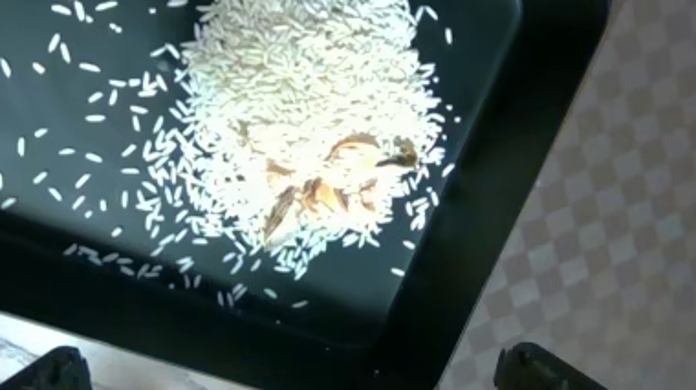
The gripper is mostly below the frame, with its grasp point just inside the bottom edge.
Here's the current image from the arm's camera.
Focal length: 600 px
If the hand keeps moving straight where it points, how far until the fingertips are level with the black tray at (352, 354)?
=> About 120 millimeters, forward only.
sideways move needed to align with the black tray at (352, 354)?
=> About 27 millimeters right.
